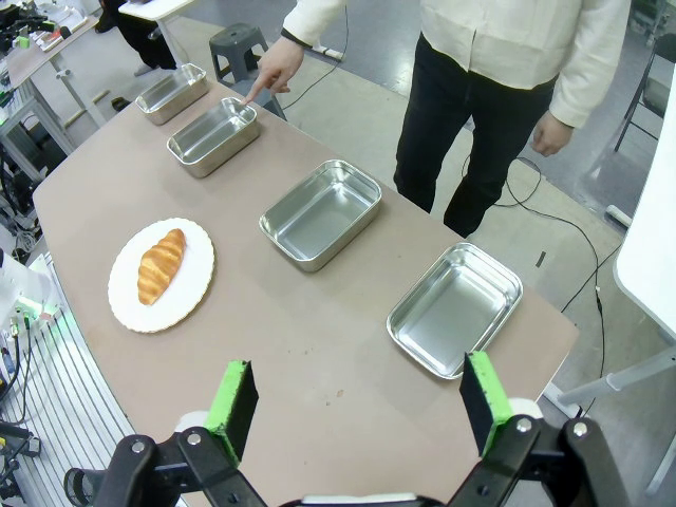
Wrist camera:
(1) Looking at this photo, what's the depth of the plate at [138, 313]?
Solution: 59.9 centimeters
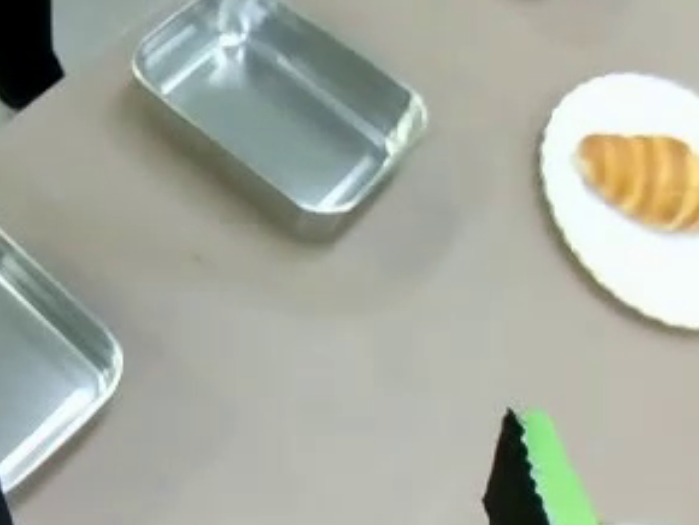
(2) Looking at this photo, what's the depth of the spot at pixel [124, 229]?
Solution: 55.6 centimeters
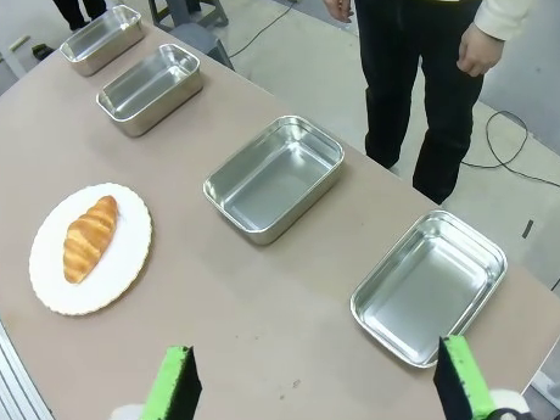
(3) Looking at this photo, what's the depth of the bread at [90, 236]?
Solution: 61.2 centimeters
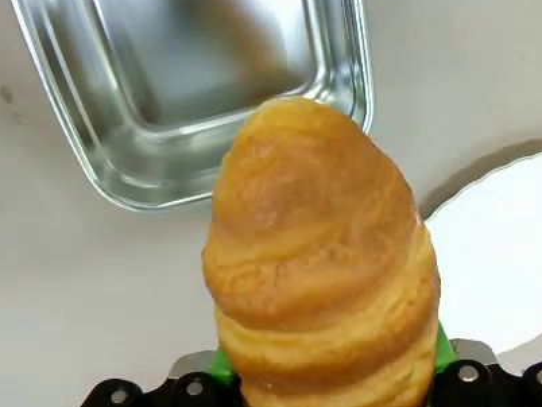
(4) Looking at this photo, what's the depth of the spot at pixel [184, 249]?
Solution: 30.5 centimeters
